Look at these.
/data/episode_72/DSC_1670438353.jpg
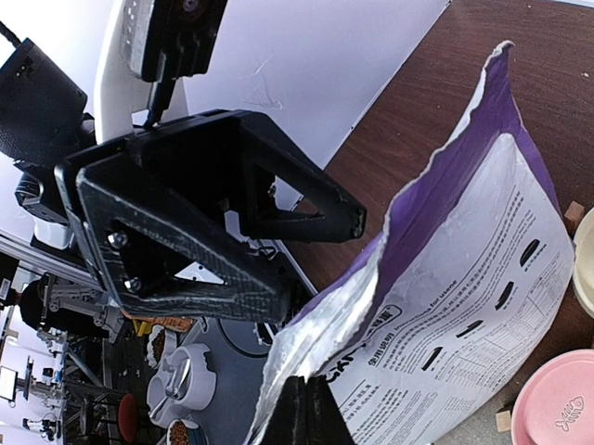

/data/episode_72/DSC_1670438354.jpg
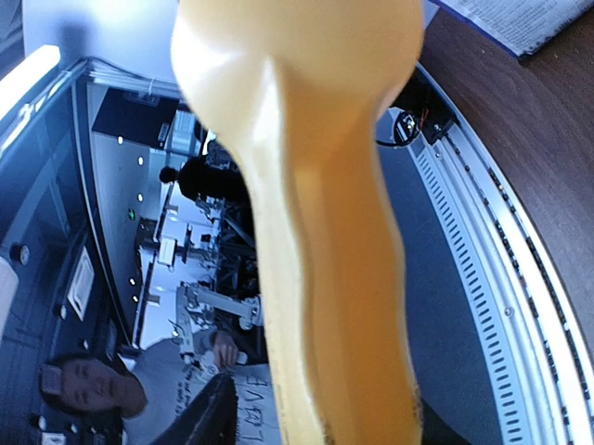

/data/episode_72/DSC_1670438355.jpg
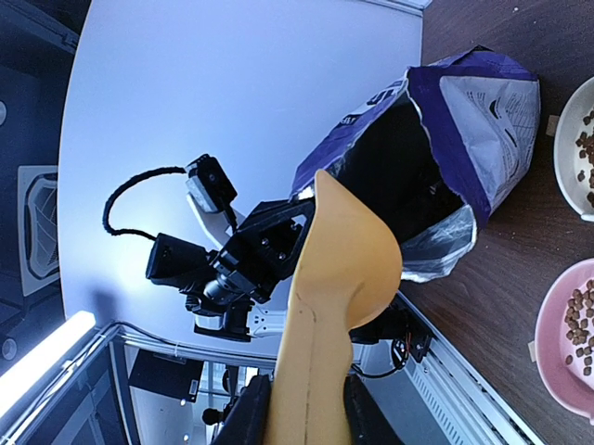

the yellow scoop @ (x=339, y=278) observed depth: 0.12 meters
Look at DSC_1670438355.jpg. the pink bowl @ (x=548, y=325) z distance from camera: 0.22 meters
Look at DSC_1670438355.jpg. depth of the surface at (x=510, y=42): 0.34 meters
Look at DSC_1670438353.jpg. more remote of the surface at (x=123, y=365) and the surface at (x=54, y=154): the surface at (x=123, y=365)
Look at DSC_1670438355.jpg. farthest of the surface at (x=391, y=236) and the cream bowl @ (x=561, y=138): the cream bowl @ (x=561, y=138)
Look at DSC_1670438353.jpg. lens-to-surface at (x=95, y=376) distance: 2.64 meters
